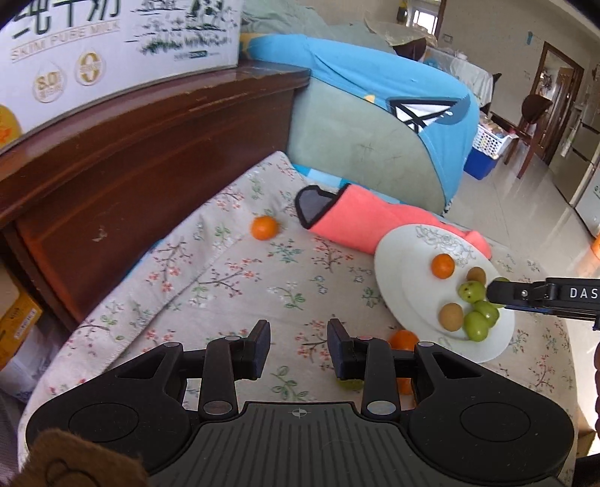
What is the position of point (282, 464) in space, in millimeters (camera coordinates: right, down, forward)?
(-4, 40, 43)

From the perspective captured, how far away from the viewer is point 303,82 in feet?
1.29

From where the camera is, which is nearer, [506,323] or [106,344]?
[106,344]

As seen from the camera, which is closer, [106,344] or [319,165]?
[106,344]

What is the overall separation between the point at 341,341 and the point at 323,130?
442mm

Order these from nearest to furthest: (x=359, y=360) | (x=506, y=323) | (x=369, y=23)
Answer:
(x=359, y=360), (x=506, y=323), (x=369, y=23)

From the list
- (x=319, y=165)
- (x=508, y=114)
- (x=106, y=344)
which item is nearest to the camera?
(x=106, y=344)

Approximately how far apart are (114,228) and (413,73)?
0.45 m

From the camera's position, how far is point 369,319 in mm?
271

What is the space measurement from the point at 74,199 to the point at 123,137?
0.200 feet

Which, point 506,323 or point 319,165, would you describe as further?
point 319,165

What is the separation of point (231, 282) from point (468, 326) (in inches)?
10.08

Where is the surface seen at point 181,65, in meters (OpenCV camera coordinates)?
(-0.133, -0.216, 0.237)

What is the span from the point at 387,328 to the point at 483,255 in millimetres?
212

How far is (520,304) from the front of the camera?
165 mm

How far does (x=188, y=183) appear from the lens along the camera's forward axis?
0.28 metres

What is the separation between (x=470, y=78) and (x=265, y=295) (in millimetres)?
2525

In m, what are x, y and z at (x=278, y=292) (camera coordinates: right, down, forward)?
(-0.022, 0.034, 0.281)

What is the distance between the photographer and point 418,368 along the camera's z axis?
0.08m

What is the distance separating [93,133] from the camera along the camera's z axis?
14.0 centimetres

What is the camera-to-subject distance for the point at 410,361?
0.293 feet

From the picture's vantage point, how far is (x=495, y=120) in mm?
1732

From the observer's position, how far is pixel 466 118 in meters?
0.34
